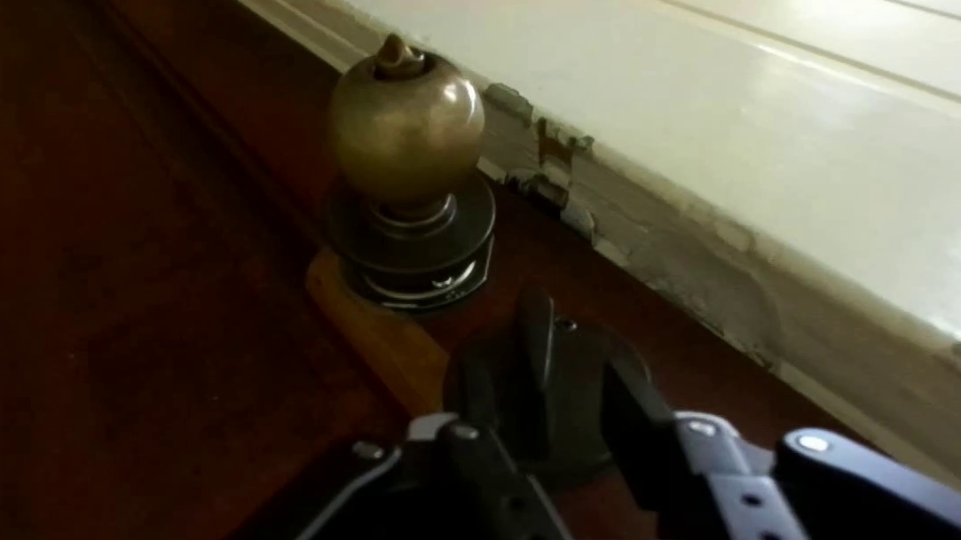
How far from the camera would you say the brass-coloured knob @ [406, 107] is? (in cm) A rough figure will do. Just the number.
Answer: 20
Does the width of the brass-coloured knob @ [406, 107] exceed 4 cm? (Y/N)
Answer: Y
